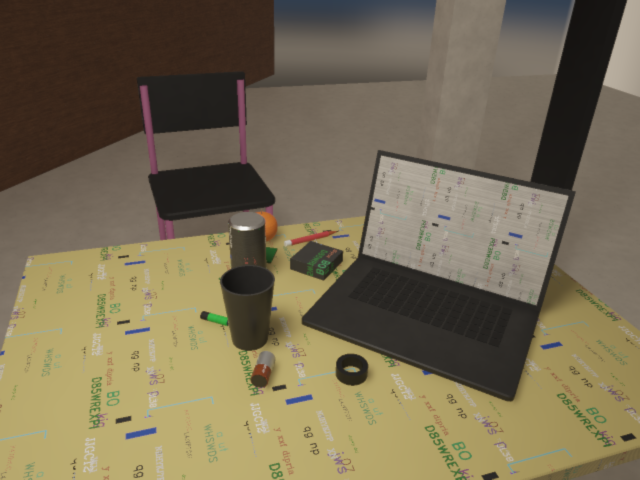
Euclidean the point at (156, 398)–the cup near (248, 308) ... 176mm
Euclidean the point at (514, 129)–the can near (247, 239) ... 3965mm
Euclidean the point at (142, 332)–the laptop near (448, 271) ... 546mm
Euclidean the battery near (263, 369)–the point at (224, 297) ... 120mm
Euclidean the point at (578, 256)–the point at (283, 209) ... 1545mm
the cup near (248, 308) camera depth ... 784mm
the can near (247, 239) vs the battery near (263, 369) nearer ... the battery
